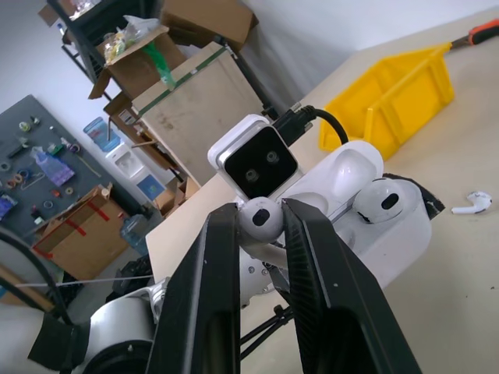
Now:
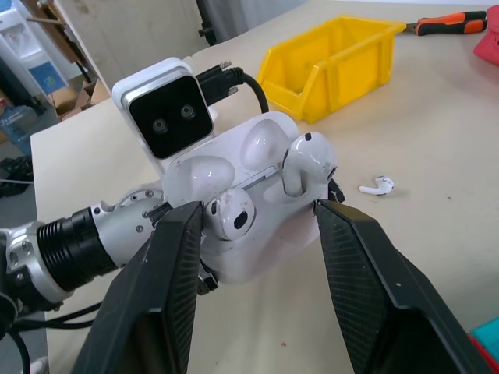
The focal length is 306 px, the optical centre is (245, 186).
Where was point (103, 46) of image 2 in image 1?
[187, 149]
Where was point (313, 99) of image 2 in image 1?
[377, 138]
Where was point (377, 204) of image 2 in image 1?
[478, 222]
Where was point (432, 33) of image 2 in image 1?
[489, 37]
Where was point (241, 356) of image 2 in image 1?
out of view
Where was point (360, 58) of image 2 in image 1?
[413, 87]
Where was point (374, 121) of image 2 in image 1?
[449, 140]
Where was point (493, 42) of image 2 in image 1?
out of view
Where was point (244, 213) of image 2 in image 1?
moved
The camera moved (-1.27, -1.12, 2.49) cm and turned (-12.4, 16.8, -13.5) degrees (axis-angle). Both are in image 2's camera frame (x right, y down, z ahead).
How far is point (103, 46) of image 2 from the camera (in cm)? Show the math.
Match in image 1: (187, 149)
Lens distortion: small
Without the rotation = (187, 149) rotated by (12.4, -16.8, 13.5) degrees = (100, 44)
Parallax in x = 100 - 103 = -3 px, too small to triangulate
Estimated depth ≈ 94.9 cm
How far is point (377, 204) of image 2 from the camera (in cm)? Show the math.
Match in image 1: (478, 222)
Lens distortion: small
Without the rotation = (478, 222) rotated by (12.4, -16.8, 13.5) degrees = (353, 191)
Parallax in x = 353 - 377 = -24 px
Pixels from centre = 353 - 245 = 108 px
Depth = (focal length * move right - pixels from centre * move ahead) / parallax = (306 * (-1.27) - 108 * 2.49) / (-24) = (-388.62 - 268.92) / (-24) = -657.54 / (-24) = 27.4 cm
